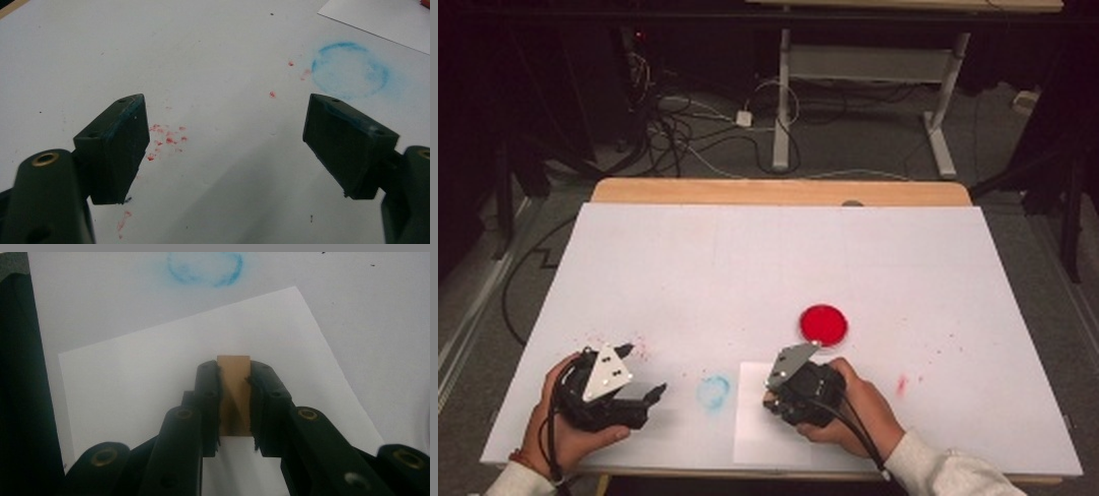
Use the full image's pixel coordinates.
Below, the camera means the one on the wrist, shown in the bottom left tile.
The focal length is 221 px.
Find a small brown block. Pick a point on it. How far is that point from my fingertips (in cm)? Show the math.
Where the fingertips would meet: pixel (232, 386), depth ≈ 11.2 cm
Small brown block: pixel (233, 397), depth ≈ 9.5 cm
Forward = object depth - fingertip depth = 9.5 - 11.2 = -1.7 cm
Right of the fingertips ≈ -0.1 cm
Down from the fingertips ≈ 0.4 cm
Distance = sqrt(forward^2 + right^2 + down^2) = sqrt((-1.7)^2 + (-0.1)^2 + 0.4^2) = 1.7 cm
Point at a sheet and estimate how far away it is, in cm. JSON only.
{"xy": [152, 378], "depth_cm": 11.8}
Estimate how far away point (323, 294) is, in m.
0.14
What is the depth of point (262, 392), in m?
0.08
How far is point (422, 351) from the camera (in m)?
0.13
